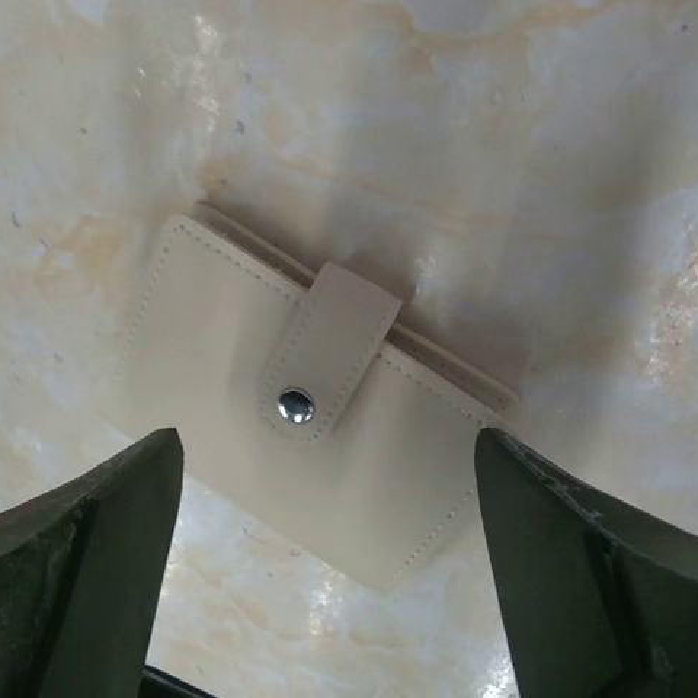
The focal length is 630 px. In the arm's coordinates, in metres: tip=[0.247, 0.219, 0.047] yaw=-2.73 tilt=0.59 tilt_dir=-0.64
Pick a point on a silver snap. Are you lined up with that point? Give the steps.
Silver snap: pixel (295, 406)
Going straight down, the gripper lands at: (355, 402)
Error right in the image: about -0.016 m
Error up in the image: about -0.003 m
Image right, in the arm's axes = (cos(yaw), sin(yaw)) = (cos(-2.73), sin(-2.73)) = (-0.916, -0.400)
Image up, in the arm's axes = (-sin(yaw), cos(yaw)) = (0.400, -0.916)
Move = error right * image right + error up * image up = -0.016 * (-0.916, -0.400) + (-0.003) * (0.400, -0.916) = (0.013, 0.009) m
Goal = tip + move = (0.247, 0.219) + (0.013, 0.009) = (0.260, 0.228) m
Length of the move = sqrt(0.013^2 + 0.009^2) = 0.016 m
Lined up (within 0.02 m)? 0.016 < 0.02, so yes
